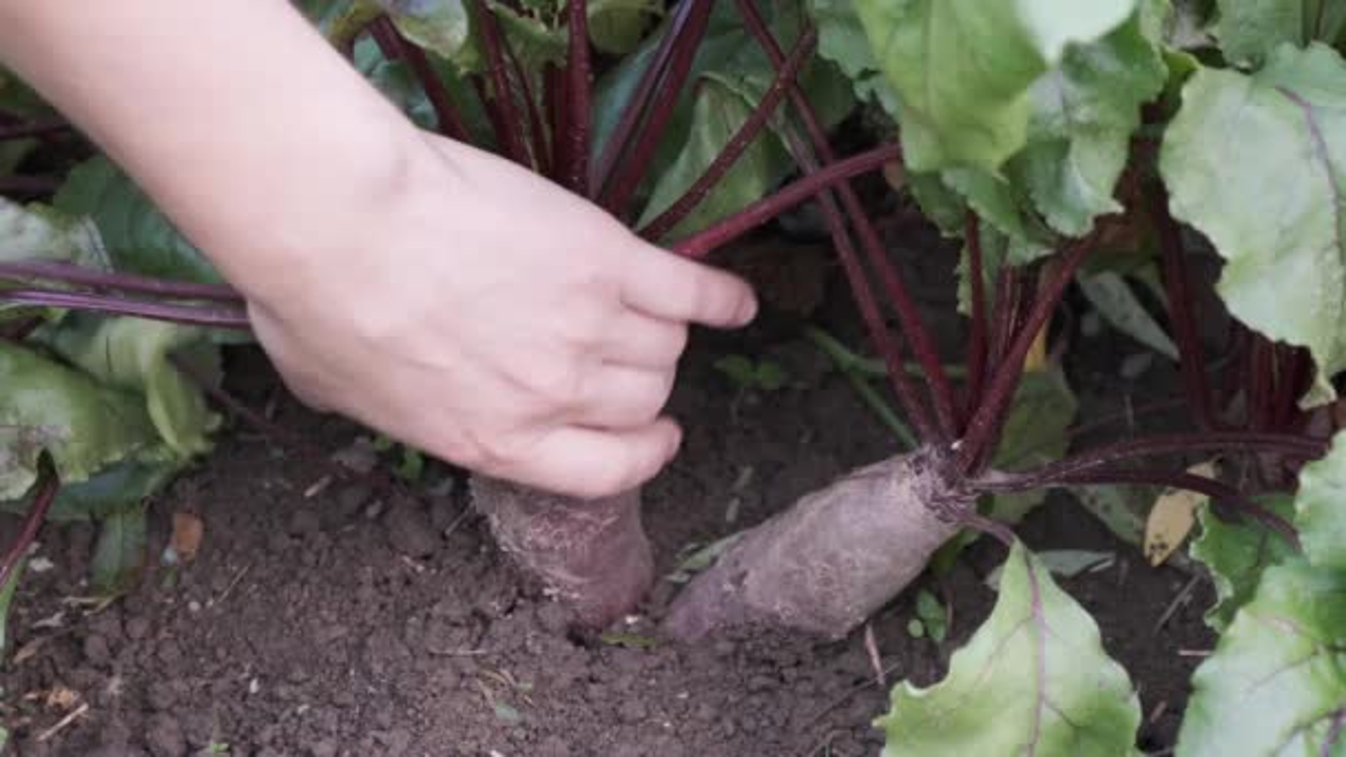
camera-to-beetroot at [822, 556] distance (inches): 21
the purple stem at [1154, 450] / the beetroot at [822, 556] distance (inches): 3
